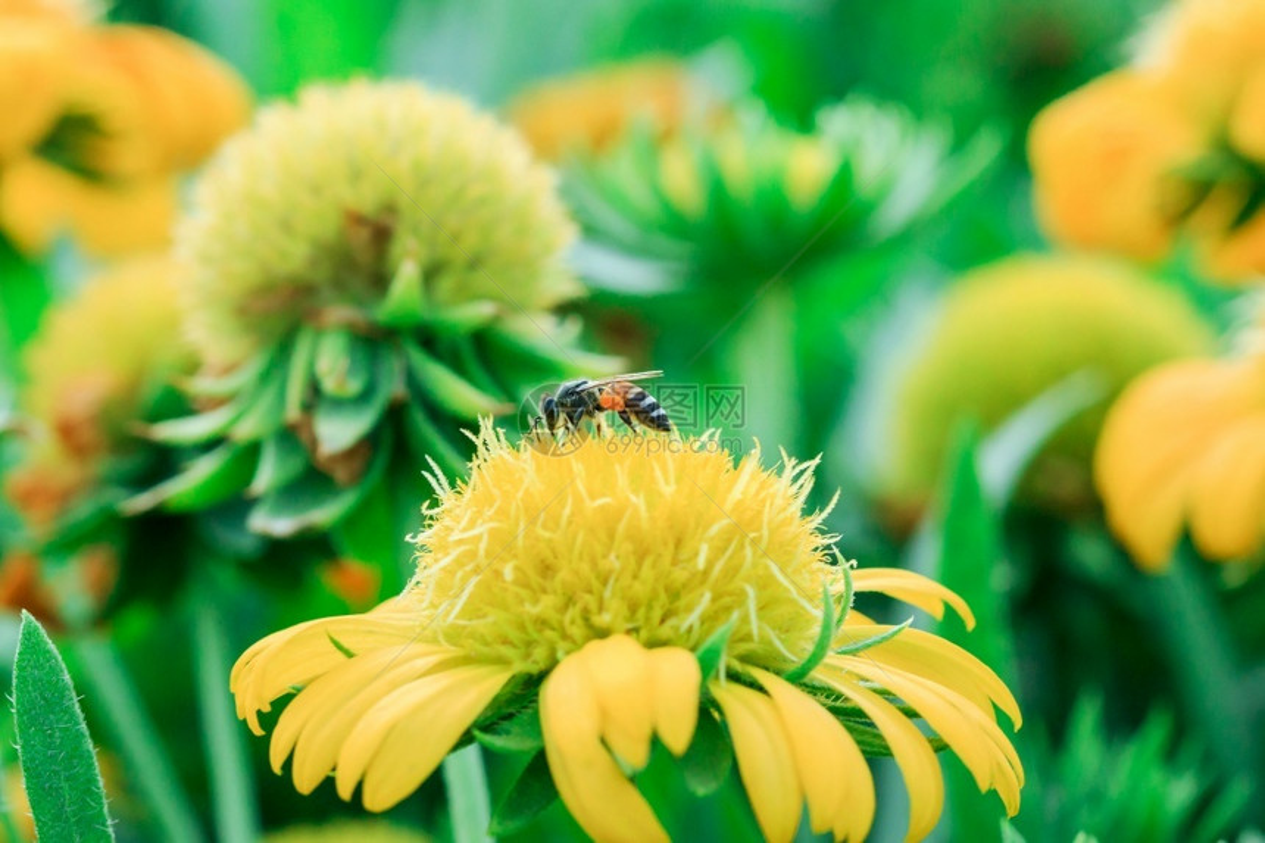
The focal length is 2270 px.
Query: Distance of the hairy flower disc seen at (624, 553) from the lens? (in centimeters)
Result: Approx. 13.2 centimeters.
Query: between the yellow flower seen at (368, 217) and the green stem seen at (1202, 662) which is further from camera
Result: The green stem.
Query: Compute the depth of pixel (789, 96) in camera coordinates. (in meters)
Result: Approx. 0.287 meters.
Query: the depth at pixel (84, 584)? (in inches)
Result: Approx. 7.4 inches.
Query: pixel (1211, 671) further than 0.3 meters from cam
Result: No.
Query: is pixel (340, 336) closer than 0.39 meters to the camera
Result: Yes.
